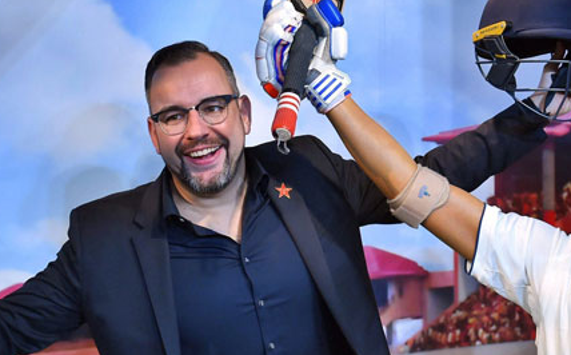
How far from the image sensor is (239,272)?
236cm

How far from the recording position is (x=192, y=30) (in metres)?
3.24

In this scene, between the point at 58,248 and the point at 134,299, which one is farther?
the point at 58,248

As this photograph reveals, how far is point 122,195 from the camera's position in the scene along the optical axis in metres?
2.53

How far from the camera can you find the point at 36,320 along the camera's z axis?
8.02 ft

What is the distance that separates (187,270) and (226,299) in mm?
118

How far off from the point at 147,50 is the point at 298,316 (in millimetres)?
1235

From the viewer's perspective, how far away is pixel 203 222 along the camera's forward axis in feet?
7.89

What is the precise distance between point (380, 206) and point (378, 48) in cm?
100

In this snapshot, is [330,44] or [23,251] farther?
[23,251]

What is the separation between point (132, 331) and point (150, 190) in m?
0.35

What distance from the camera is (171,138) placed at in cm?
234

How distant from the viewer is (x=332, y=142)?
3.36 meters

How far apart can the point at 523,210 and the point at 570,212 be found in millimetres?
195

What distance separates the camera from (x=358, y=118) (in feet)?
7.29

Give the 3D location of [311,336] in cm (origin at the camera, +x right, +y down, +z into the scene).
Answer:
(7, 39, 238)

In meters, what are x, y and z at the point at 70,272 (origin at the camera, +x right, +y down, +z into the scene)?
(-0.52, 0.23, 2.45)

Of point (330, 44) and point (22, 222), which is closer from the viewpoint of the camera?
point (330, 44)

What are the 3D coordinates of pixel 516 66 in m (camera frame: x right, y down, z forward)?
(0.60, -0.29, 2.45)

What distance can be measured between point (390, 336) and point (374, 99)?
0.86 m

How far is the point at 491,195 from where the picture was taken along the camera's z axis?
355 cm
